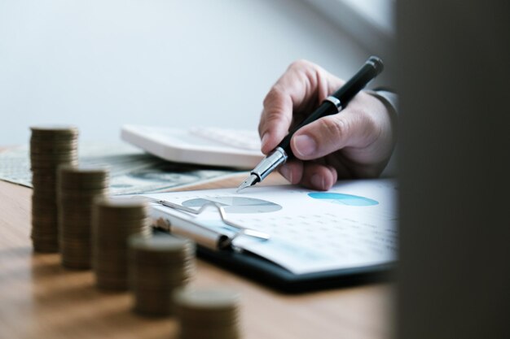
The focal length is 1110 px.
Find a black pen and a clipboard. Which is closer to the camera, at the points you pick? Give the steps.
Black pen: pixel (318, 113), depth ≈ 85.9 cm
Clipboard: pixel (251, 259), depth ≈ 57.7 cm
Compare the depths: 57.7 < 85.9
Closer to the camera: clipboard
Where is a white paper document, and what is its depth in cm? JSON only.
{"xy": [298, 223], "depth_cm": 65.5}
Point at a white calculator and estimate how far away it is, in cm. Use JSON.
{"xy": [197, 145], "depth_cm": 100.5}
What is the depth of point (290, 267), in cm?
55.9
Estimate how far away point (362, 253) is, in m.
0.590
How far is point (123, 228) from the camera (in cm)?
53.7
